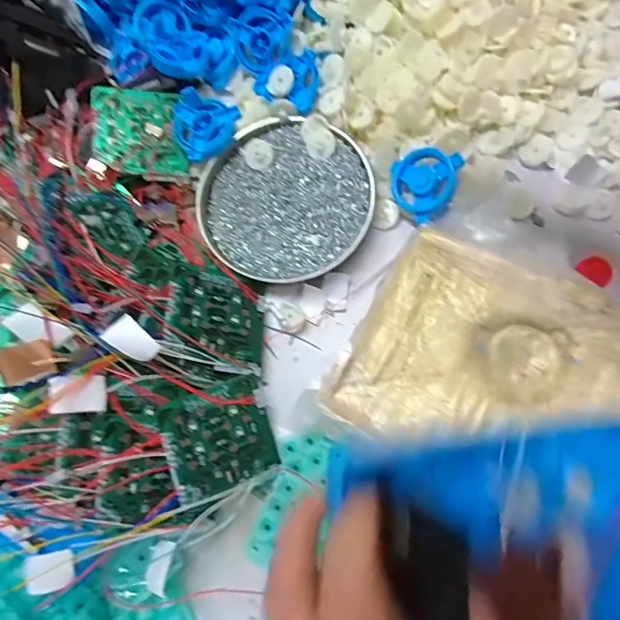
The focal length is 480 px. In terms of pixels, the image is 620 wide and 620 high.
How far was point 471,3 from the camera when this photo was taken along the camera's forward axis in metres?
0.360

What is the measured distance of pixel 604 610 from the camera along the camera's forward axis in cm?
24.5

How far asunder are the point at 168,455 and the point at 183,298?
105mm

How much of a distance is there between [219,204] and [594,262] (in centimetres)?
28.9

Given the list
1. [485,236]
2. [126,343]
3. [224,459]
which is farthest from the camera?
[485,236]

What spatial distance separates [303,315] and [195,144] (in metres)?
0.164

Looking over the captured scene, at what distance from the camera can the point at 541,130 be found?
1.235ft

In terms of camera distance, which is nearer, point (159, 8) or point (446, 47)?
point (446, 47)

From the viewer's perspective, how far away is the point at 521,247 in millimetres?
344

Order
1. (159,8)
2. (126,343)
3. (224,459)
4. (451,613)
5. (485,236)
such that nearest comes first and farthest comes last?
(451,613), (126,343), (224,459), (485,236), (159,8)

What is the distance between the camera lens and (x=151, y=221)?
0.359m

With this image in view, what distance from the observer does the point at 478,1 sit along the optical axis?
0.359 m

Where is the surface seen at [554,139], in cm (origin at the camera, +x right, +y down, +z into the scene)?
(19.1, -13.3, 37.3)

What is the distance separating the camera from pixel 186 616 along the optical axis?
12.22 inches

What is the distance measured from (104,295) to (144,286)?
0.029 meters

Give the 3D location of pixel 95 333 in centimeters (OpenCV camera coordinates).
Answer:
(-13.1, 1.4, 29.2)

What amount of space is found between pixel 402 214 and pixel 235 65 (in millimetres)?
200

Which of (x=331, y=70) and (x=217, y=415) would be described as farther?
(x=331, y=70)

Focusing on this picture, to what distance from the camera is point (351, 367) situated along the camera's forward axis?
32.8cm

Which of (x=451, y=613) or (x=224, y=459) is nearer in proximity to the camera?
(x=451, y=613)

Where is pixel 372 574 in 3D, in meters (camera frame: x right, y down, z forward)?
(0.019, 0.080, 0.145)

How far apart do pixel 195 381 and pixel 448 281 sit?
189mm

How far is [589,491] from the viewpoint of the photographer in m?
0.236
